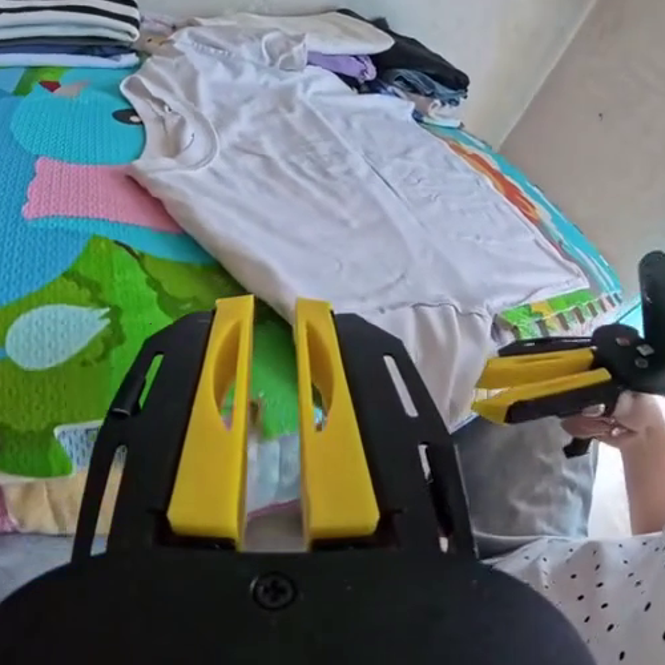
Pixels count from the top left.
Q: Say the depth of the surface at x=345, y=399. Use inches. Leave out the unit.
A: 3.4
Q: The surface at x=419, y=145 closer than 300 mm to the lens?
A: nope
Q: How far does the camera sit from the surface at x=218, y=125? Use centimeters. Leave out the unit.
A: 41.3
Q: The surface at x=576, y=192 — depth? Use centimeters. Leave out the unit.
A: 152.9
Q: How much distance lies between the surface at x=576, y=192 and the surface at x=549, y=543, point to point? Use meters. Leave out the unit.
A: 1.704
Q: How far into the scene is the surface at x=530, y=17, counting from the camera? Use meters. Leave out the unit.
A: 1.126
